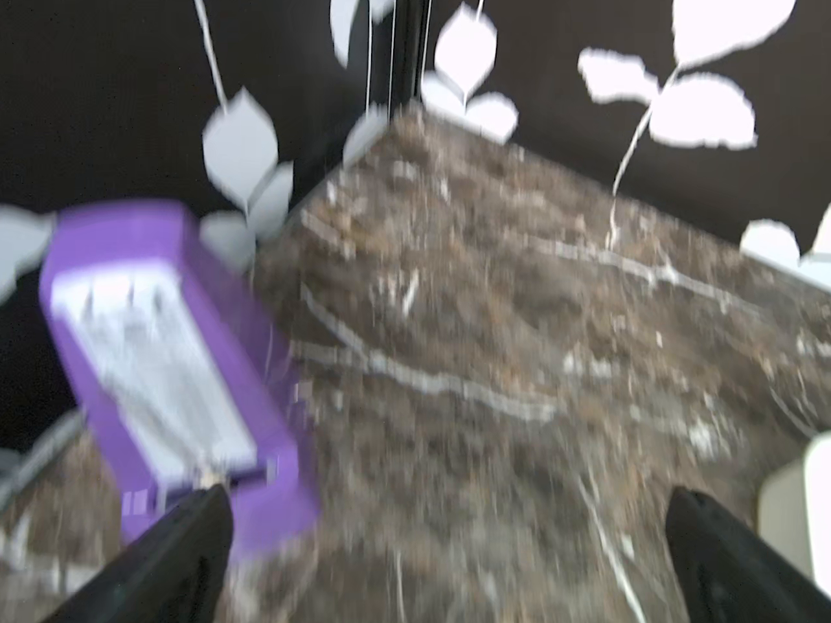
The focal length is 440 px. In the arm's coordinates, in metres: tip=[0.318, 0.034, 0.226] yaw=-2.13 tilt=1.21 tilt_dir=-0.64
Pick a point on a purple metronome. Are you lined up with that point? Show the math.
Purple metronome: at (171, 359)
Where the gripper would land if lowered straight down: (389, 617)
Gap right in the picture ≈ -0.093 m
Gap up in the picture ≈ 0.055 m
Picture right, in the arm's axes = (cos(yaw), sin(yaw)) = (cos(-2.13), sin(-2.13)) = (-0.531, -0.848)
Picture up, in the arm's axes = (-sin(yaw), cos(yaw)) = (0.848, -0.531)
Move = gap right · picture right + gap up · picture up = -0.093 · (-0.531, -0.848) + 0.055 · (0.848, -0.531) = (0.096, 0.050) m
New position = tip + move = (0.318, 0.034) + (0.096, 0.050) = (0.414, 0.084) m
Length of the move = √(0.096² + 0.050²) = 0.108 m
Lined up (within 0.02 m)? 0.108 ≥ 0.02, so no
